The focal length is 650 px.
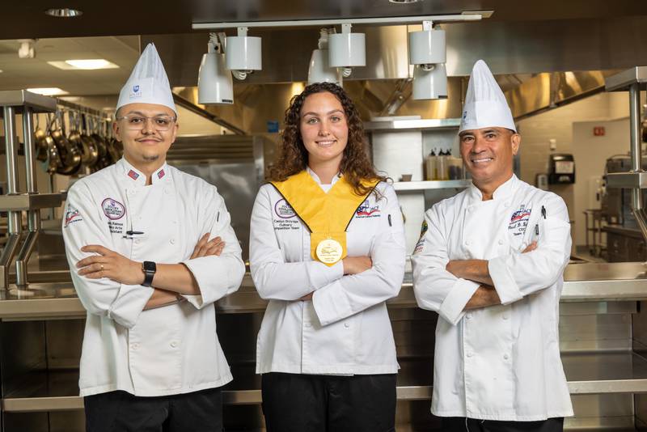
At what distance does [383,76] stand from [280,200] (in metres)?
2.68

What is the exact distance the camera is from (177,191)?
2.01m

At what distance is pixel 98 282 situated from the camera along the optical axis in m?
1.77

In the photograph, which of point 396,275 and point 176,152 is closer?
point 396,275

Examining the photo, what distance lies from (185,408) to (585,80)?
398 cm

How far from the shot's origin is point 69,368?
2.68 m

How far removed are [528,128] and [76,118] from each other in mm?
6911

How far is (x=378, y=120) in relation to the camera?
4.79 meters

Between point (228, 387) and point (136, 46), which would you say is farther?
point (136, 46)

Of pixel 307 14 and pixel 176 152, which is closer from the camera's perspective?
pixel 307 14

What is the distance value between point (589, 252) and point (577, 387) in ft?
27.3

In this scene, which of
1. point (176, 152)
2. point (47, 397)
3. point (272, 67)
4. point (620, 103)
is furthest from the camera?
point (620, 103)

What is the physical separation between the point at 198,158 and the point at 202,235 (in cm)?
462

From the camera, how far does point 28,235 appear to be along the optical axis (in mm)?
2639

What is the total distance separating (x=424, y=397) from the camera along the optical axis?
93.0 inches

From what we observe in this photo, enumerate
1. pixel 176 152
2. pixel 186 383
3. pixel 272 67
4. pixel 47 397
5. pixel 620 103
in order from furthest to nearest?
1. pixel 620 103
2. pixel 176 152
3. pixel 272 67
4. pixel 47 397
5. pixel 186 383

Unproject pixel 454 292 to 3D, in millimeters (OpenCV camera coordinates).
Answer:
(387, 226, 1917)

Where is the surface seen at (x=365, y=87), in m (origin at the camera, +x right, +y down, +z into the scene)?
(0.34, -1.05, 5.29)

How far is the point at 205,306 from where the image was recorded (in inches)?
75.4

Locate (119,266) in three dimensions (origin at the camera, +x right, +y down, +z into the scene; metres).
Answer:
(-0.56, 0.14, 1.78)

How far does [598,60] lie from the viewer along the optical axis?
4504mm

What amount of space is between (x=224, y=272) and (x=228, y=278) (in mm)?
27

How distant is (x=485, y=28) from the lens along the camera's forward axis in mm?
4492
